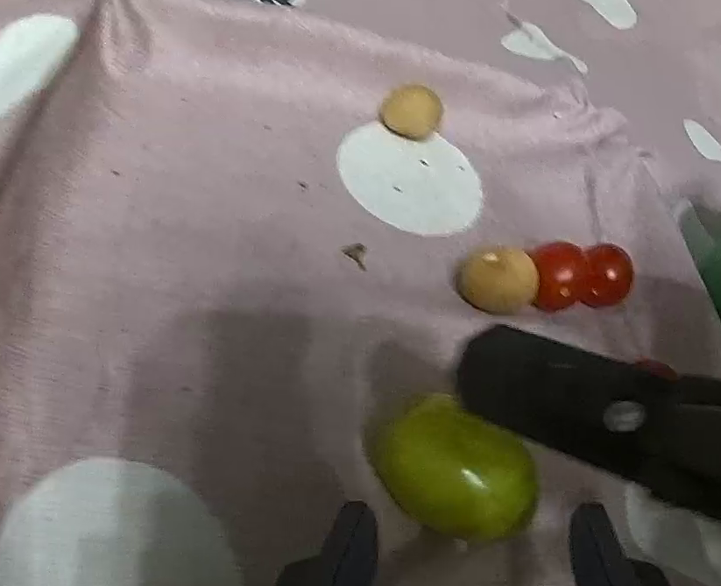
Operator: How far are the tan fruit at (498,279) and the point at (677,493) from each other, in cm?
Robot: 12.6 cm
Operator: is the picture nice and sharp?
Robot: not really, it's a bit soft and grainy, and the dark part in front is blurry.
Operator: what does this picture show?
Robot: a few small round fruits or similar items lying on a spotted cloth, with dark gripper parts in the foreground.
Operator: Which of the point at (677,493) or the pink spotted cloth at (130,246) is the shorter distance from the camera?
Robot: the point at (677,493)
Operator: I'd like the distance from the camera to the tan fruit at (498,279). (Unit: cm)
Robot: 18.3 cm
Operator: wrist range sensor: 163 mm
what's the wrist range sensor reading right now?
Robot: the wrist range sensor reads 163 mm.
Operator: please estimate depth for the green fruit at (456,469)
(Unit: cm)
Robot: 12.3 cm
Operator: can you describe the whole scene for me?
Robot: a pinkish cloth with white spots is spread out, with a green fruit near the gripper's dark fingers. further back there are two tan round things and some shiny red ones, with one tan one sitting right beside a pair of red ones. a dark bar-like part juts in from the right, and shadows fall across the cloth.
